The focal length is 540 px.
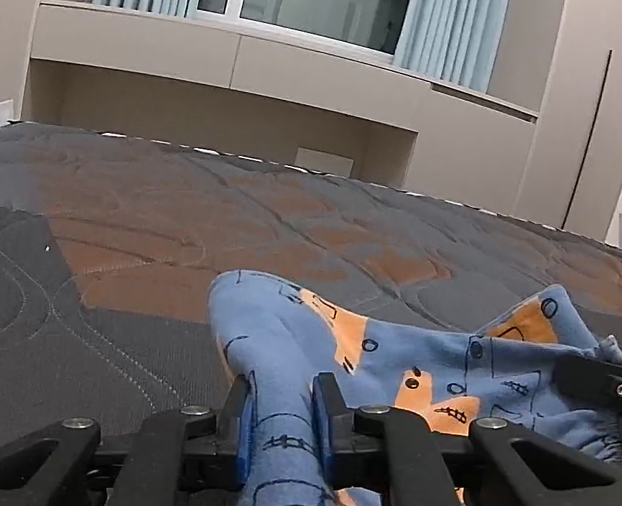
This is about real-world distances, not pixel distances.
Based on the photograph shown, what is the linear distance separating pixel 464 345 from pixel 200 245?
454mm

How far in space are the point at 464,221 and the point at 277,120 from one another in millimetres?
1095

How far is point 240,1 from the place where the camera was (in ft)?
7.200

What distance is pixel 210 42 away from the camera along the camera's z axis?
1624 millimetres

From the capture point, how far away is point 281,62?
66.40 inches

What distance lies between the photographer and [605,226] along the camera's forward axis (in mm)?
2093

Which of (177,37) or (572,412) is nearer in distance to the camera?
(572,412)

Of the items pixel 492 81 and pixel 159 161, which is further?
pixel 492 81

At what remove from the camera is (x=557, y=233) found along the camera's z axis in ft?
4.751

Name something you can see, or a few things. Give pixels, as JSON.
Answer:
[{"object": "window bench", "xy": [279, 65]}]

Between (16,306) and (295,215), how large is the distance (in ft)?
1.835

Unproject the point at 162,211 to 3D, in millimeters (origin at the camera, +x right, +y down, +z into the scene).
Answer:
(-209, -59, 738)

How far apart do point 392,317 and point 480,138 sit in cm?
149.7

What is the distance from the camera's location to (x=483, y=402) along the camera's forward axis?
224 mm

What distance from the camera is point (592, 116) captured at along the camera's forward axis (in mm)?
1933

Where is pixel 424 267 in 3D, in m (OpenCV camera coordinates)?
(0.172, 0.021, 0.800)

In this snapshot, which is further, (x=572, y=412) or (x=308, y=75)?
(x=308, y=75)

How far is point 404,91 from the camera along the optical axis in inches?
70.39
